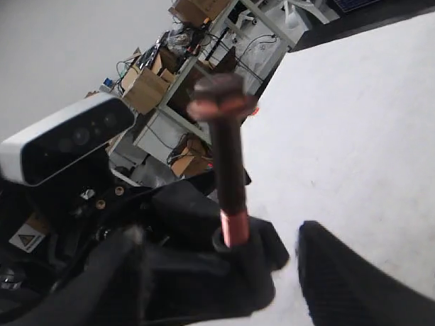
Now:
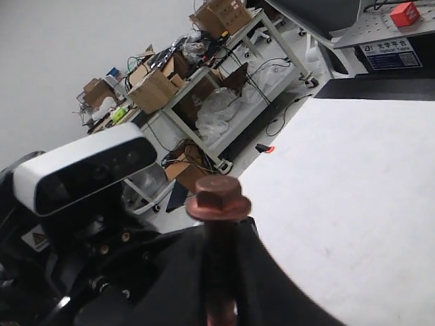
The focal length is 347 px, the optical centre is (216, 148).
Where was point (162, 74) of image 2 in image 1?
[152, 72]
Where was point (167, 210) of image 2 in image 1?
hidden
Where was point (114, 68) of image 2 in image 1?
[107, 78]
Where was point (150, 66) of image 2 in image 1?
[139, 67]
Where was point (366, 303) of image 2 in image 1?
[351, 218]
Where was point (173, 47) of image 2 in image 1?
[158, 44]
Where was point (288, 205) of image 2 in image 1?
[275, 154]
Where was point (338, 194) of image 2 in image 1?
[319, 130]
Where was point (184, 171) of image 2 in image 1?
[189, 165]
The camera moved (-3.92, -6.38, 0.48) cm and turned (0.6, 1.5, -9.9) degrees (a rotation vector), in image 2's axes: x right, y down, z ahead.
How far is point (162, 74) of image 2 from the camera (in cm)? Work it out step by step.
Same point in image 1: (152, 72)
Lens distortion: small
With the camera's turn undone = (152, 72) rotated by (-0.6, -1.5, 9.9) degrees = (157, 65)
Parallax in y = 65 - 74 = -9 px, too small to triangulate
Depth: about 223.7 cm
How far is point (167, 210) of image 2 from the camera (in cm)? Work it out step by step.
Same point in image 1: hidden, so can't triangulate
Depth: about 254.6 cm
